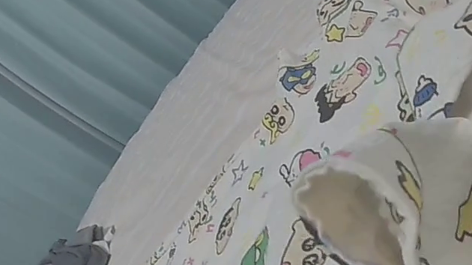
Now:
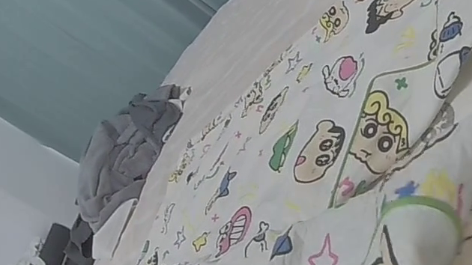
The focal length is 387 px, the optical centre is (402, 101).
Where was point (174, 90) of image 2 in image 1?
[97, 231]
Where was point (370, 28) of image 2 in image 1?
[324, 116]
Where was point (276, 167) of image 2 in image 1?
out of view
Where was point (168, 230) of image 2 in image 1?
out of view
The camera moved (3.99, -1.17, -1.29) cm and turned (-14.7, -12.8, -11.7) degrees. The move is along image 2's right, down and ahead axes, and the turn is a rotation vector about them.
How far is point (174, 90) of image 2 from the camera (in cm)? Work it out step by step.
In image 1: (97, 231)
Lens distortion: too large to triangulate
Depth ≈ 87.5 cm
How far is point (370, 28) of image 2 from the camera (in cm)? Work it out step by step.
In image 1: (324, 116)
Lens distortion: small
Without the rotation = (324, 116) rotated by (14.7, 12.8, 11.7) degrees = (419, 9)
Parallax in x = 419 - 370 = 49 px
Pixels from centre = 419 - 402 = 17 px
Depth = (focal length · move right - pixels from centre · move ahead) / parallax = (387 · 3.99 - 17 · (-1.29)) / 49 = (1544.13 - (-21.93)) / 49 = 1566.06 / 49 = 32.0 cm
